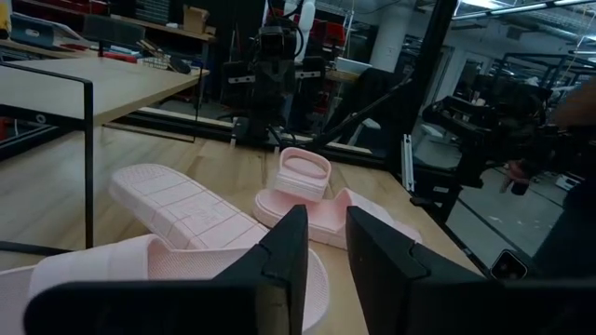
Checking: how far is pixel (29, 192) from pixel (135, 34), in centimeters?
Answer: 258.0 cm
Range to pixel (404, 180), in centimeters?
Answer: 73.4 cm
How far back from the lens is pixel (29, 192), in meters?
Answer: 0.385 m
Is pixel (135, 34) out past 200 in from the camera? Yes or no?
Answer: no
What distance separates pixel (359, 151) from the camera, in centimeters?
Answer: 84.8 cm
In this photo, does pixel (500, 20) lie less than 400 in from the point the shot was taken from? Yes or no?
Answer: yes
